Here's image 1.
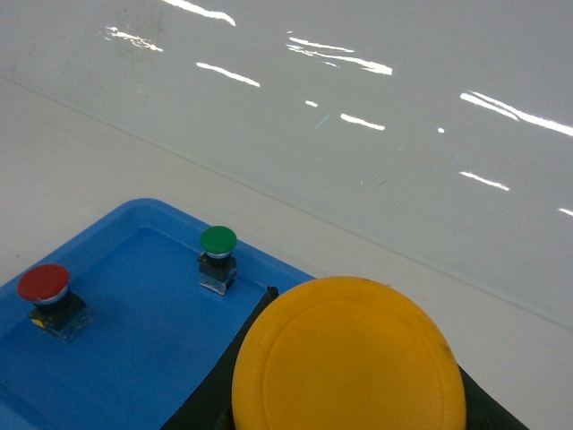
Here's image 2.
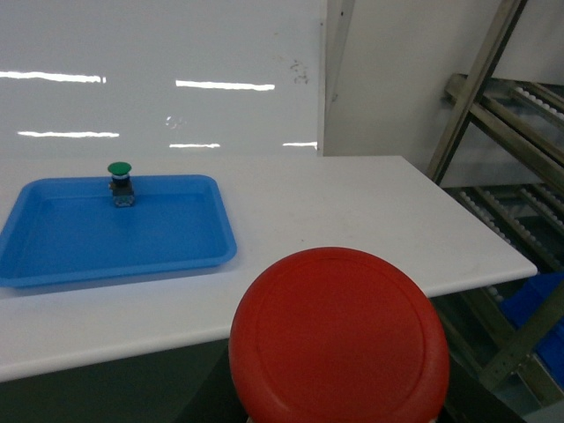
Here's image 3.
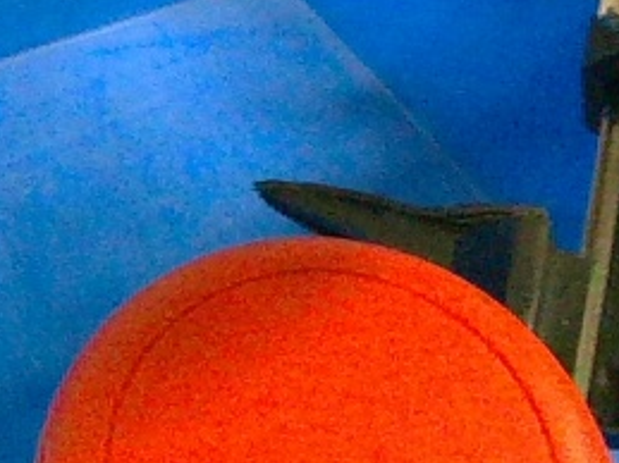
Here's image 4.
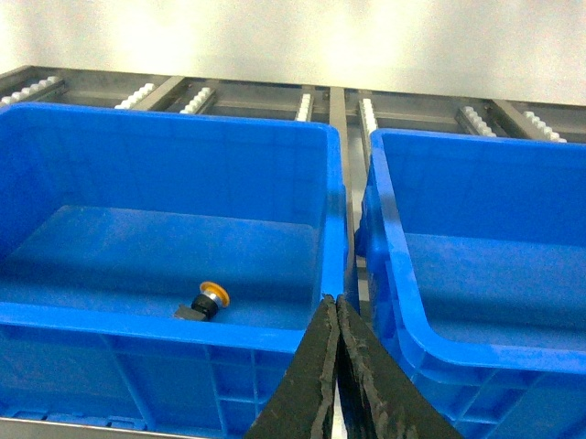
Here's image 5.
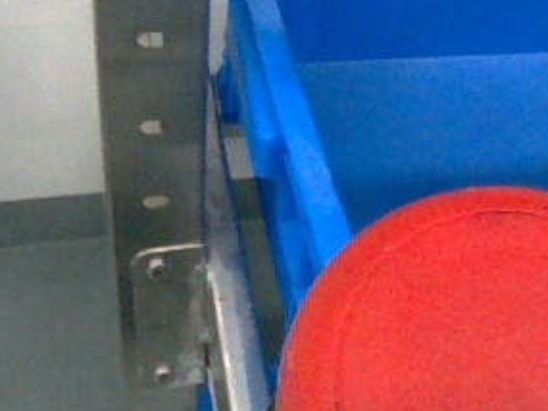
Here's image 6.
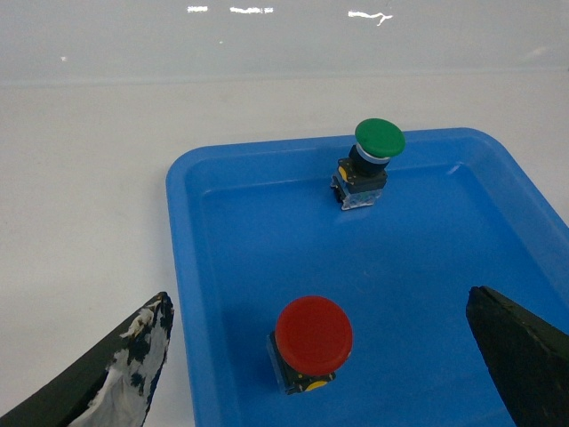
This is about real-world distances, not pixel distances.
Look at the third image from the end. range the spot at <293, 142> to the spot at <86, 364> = 33cm.
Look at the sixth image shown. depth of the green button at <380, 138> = 27cm.
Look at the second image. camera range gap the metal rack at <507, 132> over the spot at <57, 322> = 71cm.
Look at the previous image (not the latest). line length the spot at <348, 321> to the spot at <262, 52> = 33cm.
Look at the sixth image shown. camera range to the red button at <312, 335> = 18cm.
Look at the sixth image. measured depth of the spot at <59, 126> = 33cm.
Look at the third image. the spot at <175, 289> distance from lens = 7cm.
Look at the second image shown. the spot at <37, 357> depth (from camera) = 40cm.
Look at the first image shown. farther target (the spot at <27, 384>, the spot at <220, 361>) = The spot at <27, 384>.
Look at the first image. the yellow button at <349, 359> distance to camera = 6cm.
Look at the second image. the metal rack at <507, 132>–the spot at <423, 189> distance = 48cm.
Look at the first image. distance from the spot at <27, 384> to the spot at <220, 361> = 35cm.
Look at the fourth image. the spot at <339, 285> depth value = 25cm.
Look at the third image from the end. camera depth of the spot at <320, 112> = 101cm.
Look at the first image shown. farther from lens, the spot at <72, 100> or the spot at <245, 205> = The spot at <72, 100>.
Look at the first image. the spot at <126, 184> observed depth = 54cm.
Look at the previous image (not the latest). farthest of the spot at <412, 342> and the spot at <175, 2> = The spot at <175, 2>.
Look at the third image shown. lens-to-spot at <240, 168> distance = 41cm.
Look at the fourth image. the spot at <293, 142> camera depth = 47cm.
